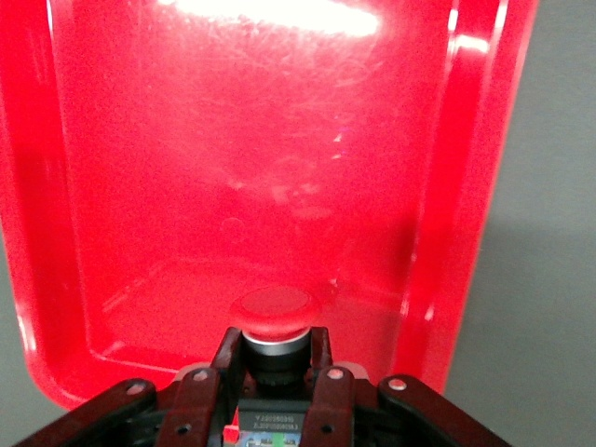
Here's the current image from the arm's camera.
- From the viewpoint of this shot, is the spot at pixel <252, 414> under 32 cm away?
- yep
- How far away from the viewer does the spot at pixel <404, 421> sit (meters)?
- The distance between the lens and the spot at pixel <404, 421> is 0.100 m.
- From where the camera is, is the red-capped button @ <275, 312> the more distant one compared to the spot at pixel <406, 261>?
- nope
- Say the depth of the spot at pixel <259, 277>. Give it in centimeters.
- The camera is separated from the spot at pixel <259, 277> by 22.7 cm.
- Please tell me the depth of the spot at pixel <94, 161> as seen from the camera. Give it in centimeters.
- The z-distance from the camera to the spot at pixel <94, 161> is 22.0 cm.
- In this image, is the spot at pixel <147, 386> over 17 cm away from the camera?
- nope
